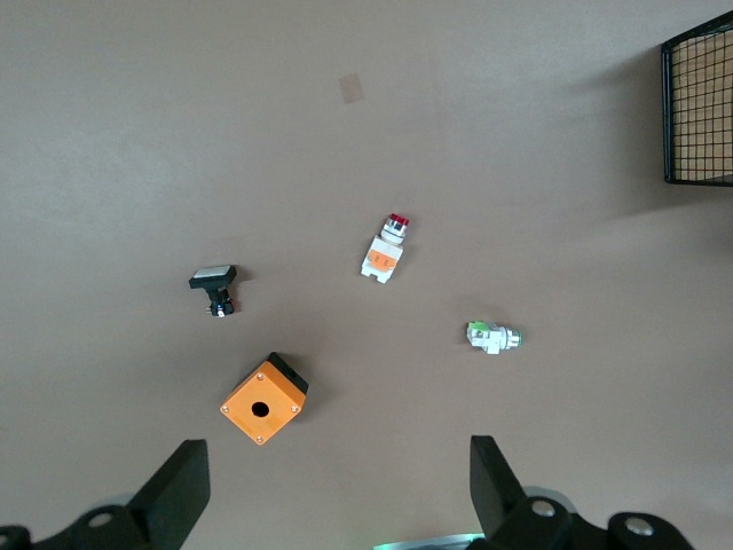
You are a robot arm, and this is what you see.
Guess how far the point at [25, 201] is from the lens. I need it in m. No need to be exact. It's 0.55 m away.
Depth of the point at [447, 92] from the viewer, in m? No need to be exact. The camera is 0.51 m from the point at [447, 92].
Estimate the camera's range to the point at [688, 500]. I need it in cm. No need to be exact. Roughly 64 cm from the viewpoint.
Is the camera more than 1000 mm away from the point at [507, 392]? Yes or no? No
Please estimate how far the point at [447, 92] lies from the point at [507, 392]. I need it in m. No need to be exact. approx 0.39 m
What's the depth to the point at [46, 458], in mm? Somewhere near 645 mm.
